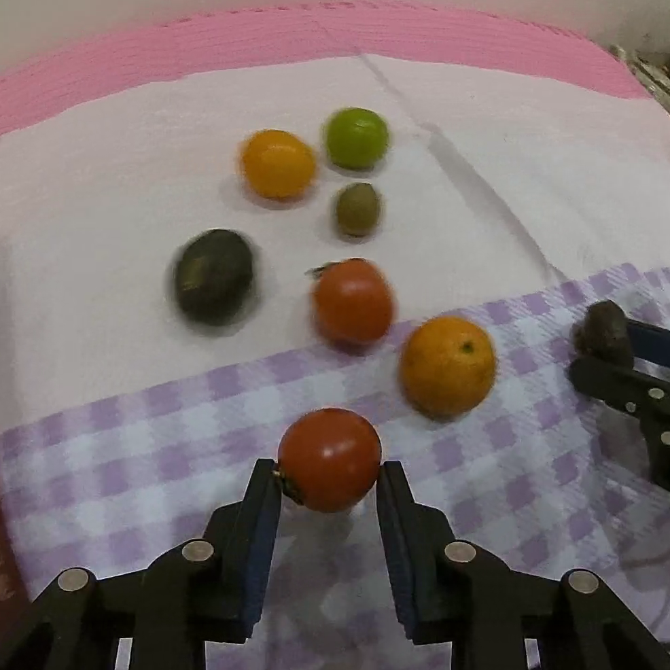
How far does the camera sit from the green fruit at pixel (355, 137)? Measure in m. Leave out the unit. 0.190
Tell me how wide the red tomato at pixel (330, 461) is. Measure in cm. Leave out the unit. 3.0
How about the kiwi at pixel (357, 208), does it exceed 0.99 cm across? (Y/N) Y.
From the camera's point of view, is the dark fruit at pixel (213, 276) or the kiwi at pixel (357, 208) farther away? kiwi
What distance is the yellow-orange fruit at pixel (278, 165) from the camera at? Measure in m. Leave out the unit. 0.177
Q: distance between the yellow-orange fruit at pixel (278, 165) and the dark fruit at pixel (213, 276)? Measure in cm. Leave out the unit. 6.9
